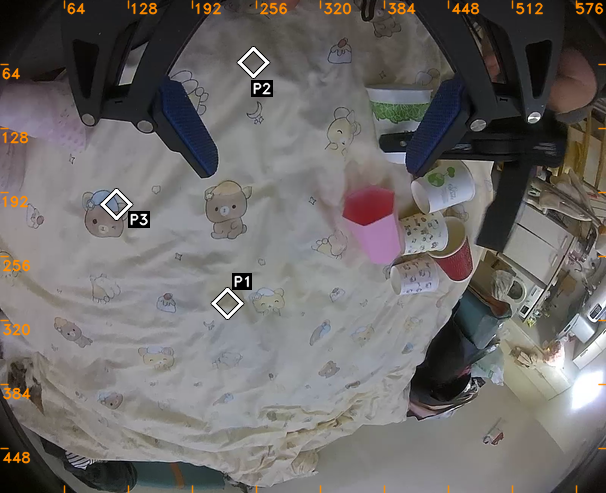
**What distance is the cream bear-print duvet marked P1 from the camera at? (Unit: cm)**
28.5cm

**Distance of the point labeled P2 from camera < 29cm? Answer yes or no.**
yes

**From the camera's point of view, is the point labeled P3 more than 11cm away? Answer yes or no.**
yes

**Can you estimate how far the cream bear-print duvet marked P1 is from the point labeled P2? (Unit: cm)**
27.6cm

